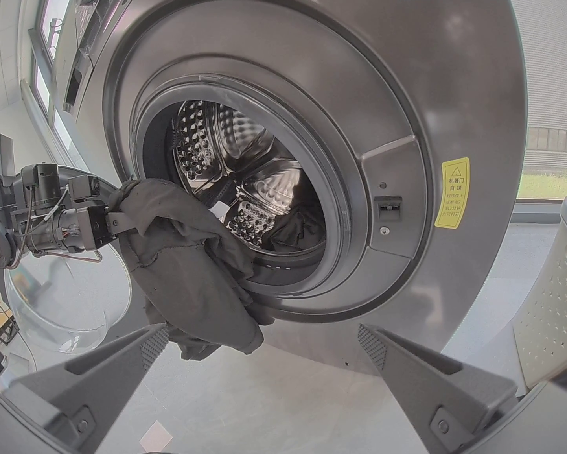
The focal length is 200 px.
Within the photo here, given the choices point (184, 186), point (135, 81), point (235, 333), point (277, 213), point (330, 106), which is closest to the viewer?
point (330, 106)

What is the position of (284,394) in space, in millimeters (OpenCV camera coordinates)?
(13, 404, 411)

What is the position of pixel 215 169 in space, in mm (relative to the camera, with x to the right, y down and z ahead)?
(-200, -172, 573)

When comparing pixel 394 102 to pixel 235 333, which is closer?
pixel 394 102

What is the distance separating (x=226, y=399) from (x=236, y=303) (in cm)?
38.6

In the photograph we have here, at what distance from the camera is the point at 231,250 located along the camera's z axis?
26.5cm

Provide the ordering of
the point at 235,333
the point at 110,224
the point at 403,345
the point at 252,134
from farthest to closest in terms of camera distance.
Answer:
the point at 252,134 → the point at 235,333 → the point at 110,224 → the point at 403,345

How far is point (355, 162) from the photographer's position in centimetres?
14.1

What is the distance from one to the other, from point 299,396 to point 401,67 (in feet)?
1.888

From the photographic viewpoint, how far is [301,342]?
393mm

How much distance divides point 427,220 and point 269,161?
1.410ft

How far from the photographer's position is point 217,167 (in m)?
0.574

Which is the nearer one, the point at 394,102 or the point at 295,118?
the point at 394,102

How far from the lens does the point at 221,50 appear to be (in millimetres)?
118

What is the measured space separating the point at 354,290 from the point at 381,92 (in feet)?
0.653

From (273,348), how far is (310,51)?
609 mm

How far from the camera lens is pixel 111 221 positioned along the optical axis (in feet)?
0.640

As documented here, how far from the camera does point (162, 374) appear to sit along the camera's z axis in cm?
51.3

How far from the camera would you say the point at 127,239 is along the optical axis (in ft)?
0.698

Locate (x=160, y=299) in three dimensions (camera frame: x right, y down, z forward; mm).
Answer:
(-153, 93, 222)

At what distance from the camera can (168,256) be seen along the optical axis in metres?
0.228

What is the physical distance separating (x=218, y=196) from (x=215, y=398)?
1.821ft

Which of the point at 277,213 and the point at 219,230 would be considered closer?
the point at 219,230
